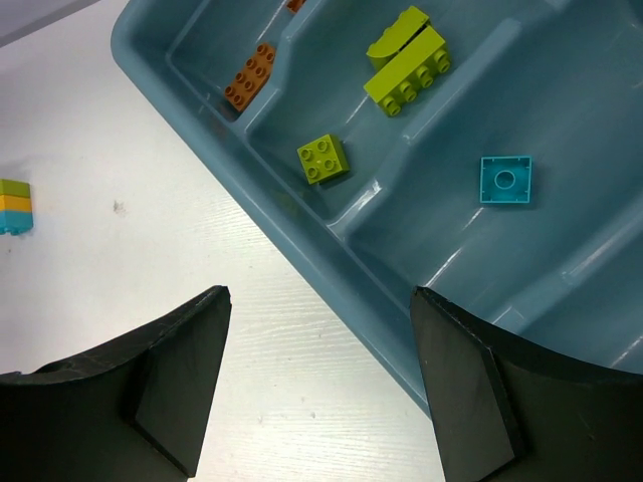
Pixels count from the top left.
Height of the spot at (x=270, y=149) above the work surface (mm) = 34
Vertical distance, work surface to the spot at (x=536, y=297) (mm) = 63
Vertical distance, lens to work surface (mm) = 322
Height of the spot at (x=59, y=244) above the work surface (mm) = 0
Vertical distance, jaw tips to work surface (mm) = 182
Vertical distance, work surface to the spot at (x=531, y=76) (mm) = 33
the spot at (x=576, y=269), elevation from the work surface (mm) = 77
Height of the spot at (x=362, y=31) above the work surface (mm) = 32
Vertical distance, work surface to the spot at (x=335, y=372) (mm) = 0
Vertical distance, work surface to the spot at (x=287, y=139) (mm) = 25
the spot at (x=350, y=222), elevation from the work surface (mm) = 54
